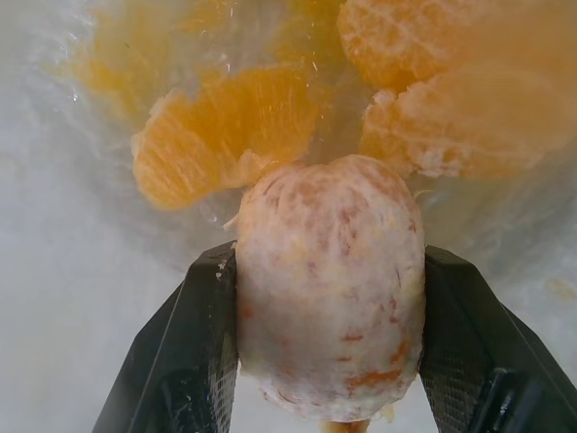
**How far off is the segment at pixel <331, 284> from the segments at pixel <231, 133>?**
Roughly 38 mm.

**Let me know the depth of the segment at pixel <331, 284>.**
Roughly 68 mm.

**How far is the segments at pixel <231, 133> from me, looking through this camera?**
Roughly 81 mm.

**Please compute the straight-line distance between point <13, 250> and point <237, 49>.**
Roughly 100 mm.

**Given point <13, 250> and point <377, 292>, return the one farther from the camera.**
Point <13, 250>.

**how far behind point <437, 164>, depth-wise, is point <237, 49>?**
Roughly 23 mm.

